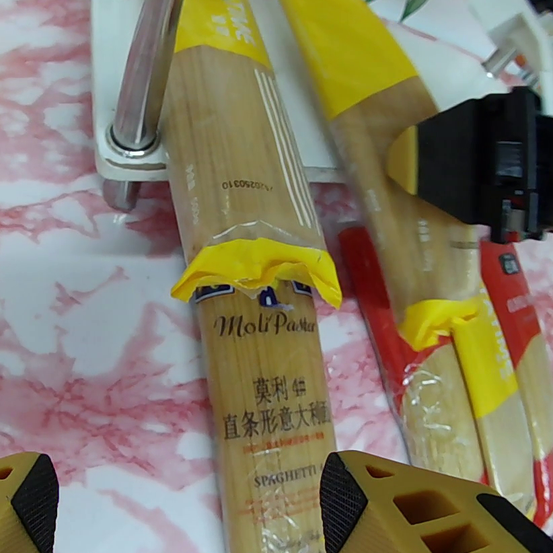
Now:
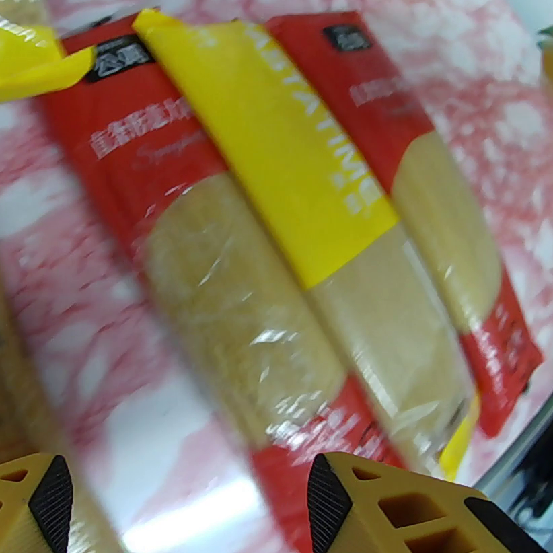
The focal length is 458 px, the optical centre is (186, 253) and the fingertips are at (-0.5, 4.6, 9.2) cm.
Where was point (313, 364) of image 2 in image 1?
[472, 460]
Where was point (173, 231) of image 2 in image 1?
[427, 373]
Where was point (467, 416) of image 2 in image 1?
[532, 509]
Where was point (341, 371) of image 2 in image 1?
[482, 467]
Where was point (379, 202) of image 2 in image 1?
[511, 375]
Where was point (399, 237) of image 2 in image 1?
[517, 398]
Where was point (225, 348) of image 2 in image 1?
[437, 443]
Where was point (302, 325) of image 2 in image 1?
[471, 438]
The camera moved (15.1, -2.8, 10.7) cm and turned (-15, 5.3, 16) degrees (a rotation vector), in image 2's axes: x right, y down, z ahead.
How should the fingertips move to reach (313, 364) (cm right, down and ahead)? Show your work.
Match in image 1: (472, 460)
Lens distortion: too large to triangulate
Depth by eye ≈ 18.4 cm
Right of the camera ≈ 5.4 cm
Down from the camera ≈ 4.7 cm
From the fingertips = (right, down, depth) − fingertips = (5.4, 4.7, 18.4) − (-0.5, 4.6, 9.2) = (5.9, 0.1, 9.2) cm
Between the fingers? no
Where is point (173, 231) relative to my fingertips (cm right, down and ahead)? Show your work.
Match in image 1: (427, 373)
Lens distortion: too large to triangulate
Depth by eye ≈ 18.6 cm
Right of the camera = (x − centre x) × depth / focal length = (173 − 186) × 18.6 / 458 = -0.5 cm
Down from the camera = (y − centre y) × depth / focal length = (231 − 253) × 18.6 / 458 = -0.9 cm
From the fingertips = (right, down, depth) − fingertips = (-0.5, -0.9, 18.6) − (-0.5, 4.6, 9.2) = (0.0, -5.5, 9.4) cm
Between the fingers? no
